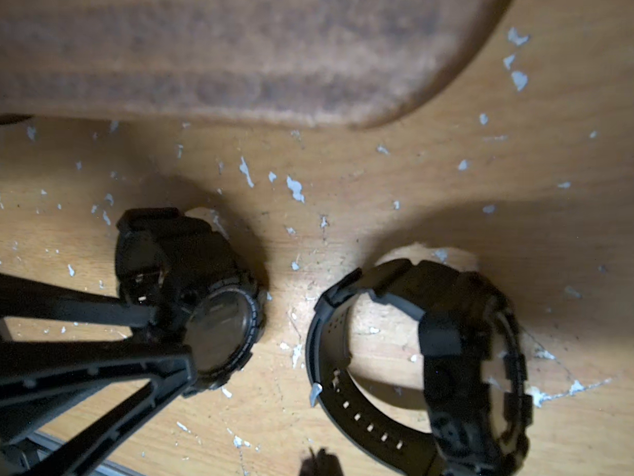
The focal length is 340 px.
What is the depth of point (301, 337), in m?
0.162
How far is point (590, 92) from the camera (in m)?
0.096
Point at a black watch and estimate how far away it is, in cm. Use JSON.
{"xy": [470, 454], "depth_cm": 8.8}
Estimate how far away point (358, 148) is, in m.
0.127
